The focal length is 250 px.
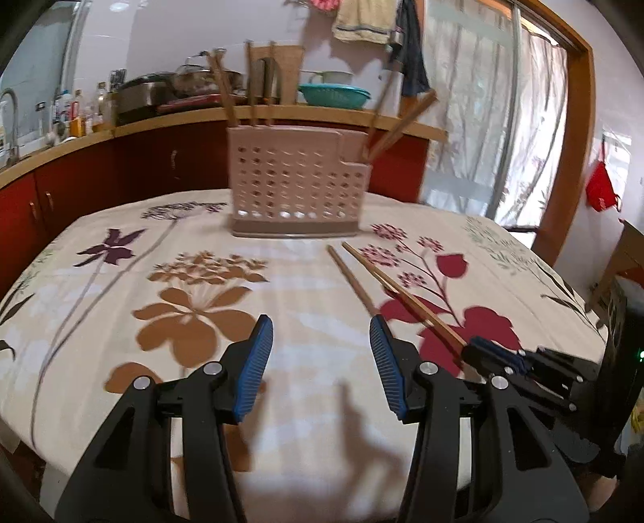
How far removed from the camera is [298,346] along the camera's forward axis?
0.186 m

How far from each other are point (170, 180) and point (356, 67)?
949 mm

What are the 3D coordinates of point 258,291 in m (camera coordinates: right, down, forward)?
(-0.062, 0.031, 0.237)

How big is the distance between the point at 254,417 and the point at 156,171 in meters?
0.855

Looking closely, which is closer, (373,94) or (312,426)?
(312,426)

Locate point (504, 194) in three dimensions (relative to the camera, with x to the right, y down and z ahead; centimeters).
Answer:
(126.1, -45.4, 133.5)

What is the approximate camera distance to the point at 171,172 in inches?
26.62

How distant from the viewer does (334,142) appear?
0.892ft

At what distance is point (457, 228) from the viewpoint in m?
0.437

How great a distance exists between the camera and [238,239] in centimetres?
31.9

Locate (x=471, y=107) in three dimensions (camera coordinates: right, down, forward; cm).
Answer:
(89.7, -91.6, 108.1)

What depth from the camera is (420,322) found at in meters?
0.218

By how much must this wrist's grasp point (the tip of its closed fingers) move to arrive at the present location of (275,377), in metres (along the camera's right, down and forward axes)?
(-0.033, 0.049, 0.029)

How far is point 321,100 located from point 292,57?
36.5cm

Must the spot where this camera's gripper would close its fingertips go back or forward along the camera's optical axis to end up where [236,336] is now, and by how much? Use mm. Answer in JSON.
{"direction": "forward", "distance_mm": 56}

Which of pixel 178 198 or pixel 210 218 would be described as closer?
pixel 210 218

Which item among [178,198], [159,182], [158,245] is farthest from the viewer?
[159,182]

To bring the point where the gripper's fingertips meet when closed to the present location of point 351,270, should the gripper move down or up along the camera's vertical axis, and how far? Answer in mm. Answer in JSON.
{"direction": "up", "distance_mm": 22}

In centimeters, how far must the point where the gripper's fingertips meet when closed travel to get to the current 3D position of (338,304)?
10.4

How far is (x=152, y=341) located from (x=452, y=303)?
0.297 meters

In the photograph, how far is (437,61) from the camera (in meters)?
0.974

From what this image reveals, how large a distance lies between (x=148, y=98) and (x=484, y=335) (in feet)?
4.142

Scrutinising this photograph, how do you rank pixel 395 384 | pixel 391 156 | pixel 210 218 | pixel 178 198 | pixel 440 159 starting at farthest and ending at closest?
pixel 440 159 > pixel 391 156 > pixel 178 198 > pixel 210 218 > pixel 395 384

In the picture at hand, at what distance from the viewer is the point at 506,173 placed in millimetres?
1172

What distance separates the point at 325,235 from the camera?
340 millimetres

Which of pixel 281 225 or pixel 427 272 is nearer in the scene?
pixel 427 272

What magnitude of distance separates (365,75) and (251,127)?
1.019m
